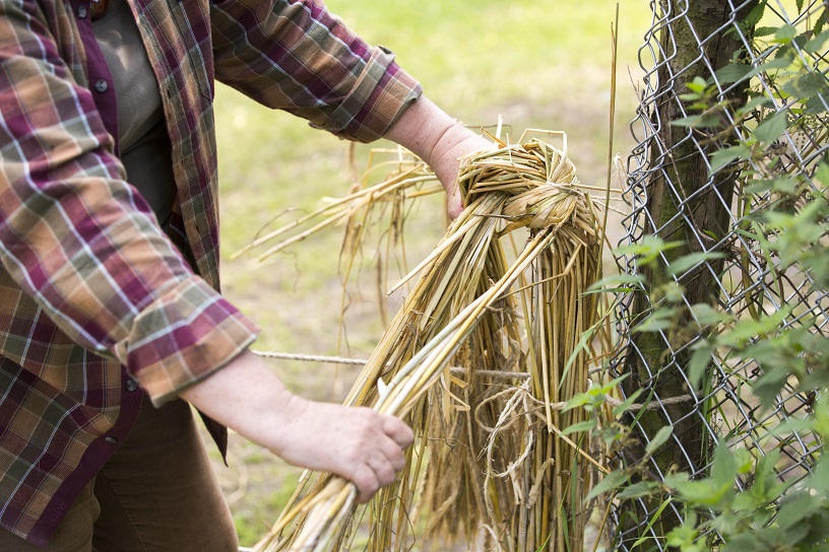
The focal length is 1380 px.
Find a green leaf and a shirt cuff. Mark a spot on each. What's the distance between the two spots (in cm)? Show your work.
Green leaf: at (692, 261), depth ≈ 139.7 cm
Shirt cuff: at (184, 339), depth ≈ 135.9 cm
Offset across the image ≈ 51.6 cm
Depth offset = 139.7 - 135.9 = 3.8 cm
Distance = √(offset across the image² + depth offset²) = √(51.6² + 3.8²) = 51.7 cm
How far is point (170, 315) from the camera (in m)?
1.361
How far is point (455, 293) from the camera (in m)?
1.752
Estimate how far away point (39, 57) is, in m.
1.384
